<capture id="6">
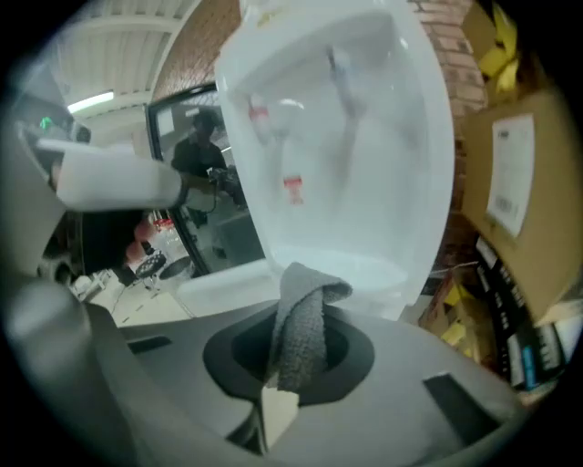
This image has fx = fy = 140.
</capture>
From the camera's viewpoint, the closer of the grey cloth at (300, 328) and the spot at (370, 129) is the grey cloth at (300, 328).
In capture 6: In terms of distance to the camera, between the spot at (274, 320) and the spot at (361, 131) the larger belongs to the spot at (361, 131).
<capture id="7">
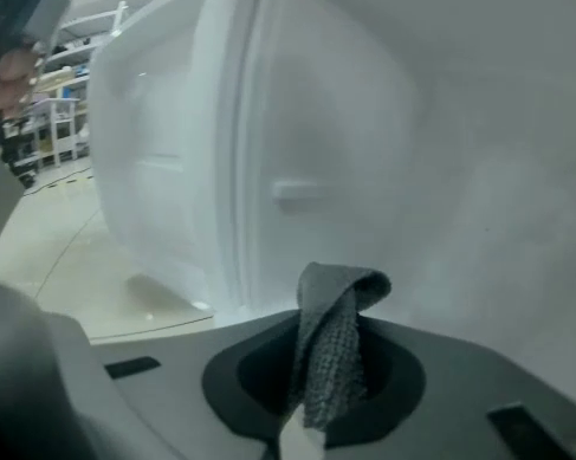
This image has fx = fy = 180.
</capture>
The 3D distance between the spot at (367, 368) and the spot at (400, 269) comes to 12.5 cm.
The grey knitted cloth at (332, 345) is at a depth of 7.8 cm.
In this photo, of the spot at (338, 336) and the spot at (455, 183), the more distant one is the spot at (455, 183).
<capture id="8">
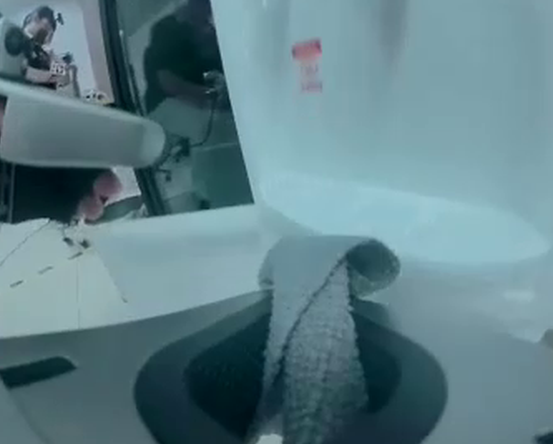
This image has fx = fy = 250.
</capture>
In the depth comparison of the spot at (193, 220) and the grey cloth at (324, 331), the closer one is the grey cloth at (324, 331).
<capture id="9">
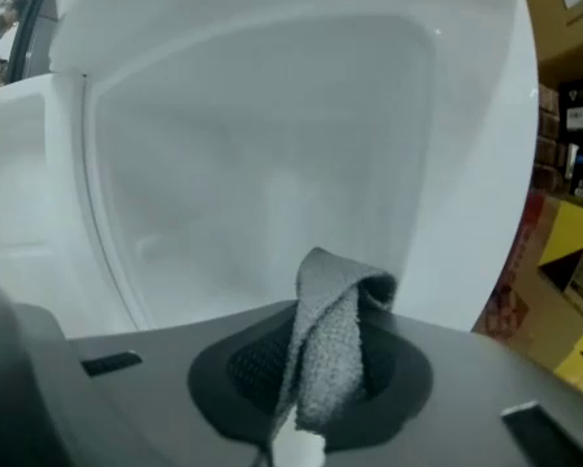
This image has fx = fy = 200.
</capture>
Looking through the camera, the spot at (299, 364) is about 8.9 cm away.
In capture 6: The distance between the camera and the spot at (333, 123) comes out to 14.5 cm.
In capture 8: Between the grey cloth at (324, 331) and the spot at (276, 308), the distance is 2.0 cm.
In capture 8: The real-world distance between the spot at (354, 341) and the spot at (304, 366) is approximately 1.9 cm.
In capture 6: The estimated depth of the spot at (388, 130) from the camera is 11.4 cm.
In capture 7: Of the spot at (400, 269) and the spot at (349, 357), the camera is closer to the spot at (349, 357).
